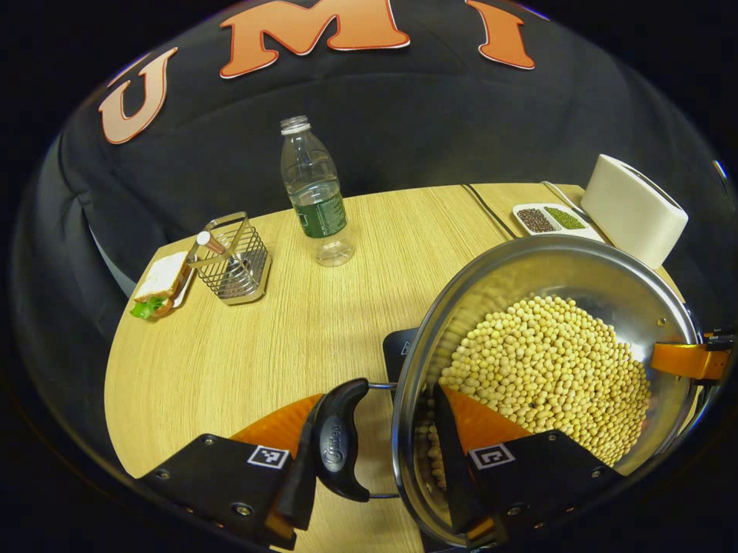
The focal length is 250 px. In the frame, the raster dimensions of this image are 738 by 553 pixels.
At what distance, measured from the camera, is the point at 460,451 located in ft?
0.22

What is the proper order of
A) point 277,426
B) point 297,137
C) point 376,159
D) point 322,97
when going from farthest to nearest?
point 376,159 → point 322,97 → point 297,137 → point 277,426

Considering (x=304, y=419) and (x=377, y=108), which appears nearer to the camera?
(x=304, y=419)

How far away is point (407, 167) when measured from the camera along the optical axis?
1.483ft

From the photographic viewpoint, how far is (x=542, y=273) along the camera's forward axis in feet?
0.53

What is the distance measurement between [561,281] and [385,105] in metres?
0.41

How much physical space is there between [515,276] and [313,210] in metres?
0.22

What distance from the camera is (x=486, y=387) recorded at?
14.2 cm

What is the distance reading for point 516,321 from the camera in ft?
0.55

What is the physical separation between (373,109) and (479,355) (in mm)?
446

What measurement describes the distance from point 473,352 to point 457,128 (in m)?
0.45

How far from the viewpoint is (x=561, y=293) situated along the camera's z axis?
16.7cm

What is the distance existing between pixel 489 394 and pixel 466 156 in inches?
19.26

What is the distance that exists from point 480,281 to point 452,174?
424 mm

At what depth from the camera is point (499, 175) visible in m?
0.46

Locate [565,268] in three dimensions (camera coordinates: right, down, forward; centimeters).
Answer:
(16.0, -0.8, 15.4)

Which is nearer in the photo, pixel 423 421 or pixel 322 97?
pixel 423 421

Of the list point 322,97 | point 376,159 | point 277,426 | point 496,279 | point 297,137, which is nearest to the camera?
point 277,426

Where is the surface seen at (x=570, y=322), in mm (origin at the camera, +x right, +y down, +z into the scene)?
(174, 44, 157)

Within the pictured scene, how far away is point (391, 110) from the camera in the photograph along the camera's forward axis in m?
0.34

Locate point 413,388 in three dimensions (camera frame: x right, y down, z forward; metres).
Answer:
(0.021, 0.061, 0.106)

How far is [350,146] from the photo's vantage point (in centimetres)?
40.7

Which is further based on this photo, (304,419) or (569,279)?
(569,279)
